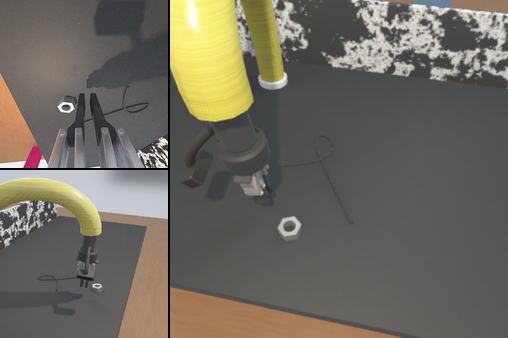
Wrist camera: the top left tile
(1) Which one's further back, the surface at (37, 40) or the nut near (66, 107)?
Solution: The more distant is the nut near (66, 107).
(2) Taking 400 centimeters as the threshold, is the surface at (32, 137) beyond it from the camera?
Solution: No.
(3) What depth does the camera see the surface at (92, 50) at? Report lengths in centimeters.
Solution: About 12 centimeters from the camera.
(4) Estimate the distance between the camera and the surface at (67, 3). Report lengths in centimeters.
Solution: 9 centimeters.
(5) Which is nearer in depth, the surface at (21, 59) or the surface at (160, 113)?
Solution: The surface at (21, 59).
